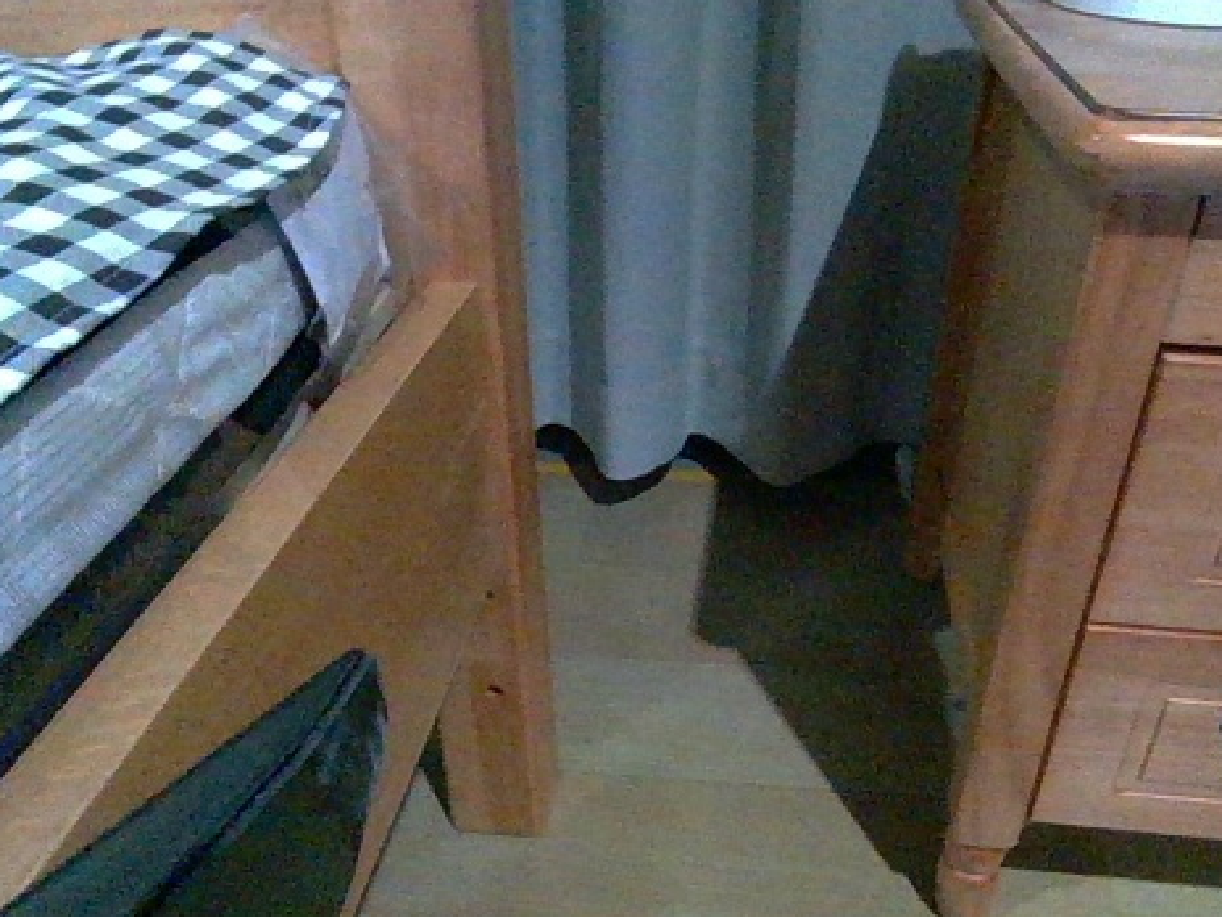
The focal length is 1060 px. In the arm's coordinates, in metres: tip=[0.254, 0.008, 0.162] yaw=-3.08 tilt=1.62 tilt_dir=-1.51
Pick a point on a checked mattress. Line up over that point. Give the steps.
Checked mattress: at (59, 204)
Spot straight below the gripper: below the image
Error right in the image ≈ -0.190 m
Error up in the image ≈ 0.220 m
Image right, in the arm's axes = (cos(yaw), sin(yaw)) = (cos(-3.08), sin(-3.08)) = (-0.998, -0.062)
Image up, in the arm's axes = (-sin(yaw), cos(yaw)) = (0.062, -0.998)
Move = error right × image right + error up × image up = -0.190 × (-0.998, -0.062) + 0.220 × (0.062, -0.998) = (0.203, -0.208) m
Target = tip + move = (0.254, 0.008) + (0.203, -0.208) = (0.457, -0.200) m
Distance to move = √(0.203² + (-0.208)²) = 0.291 m
Lined up before the move (within 0.02 m)? 0.291 ≥ 0.02, so no
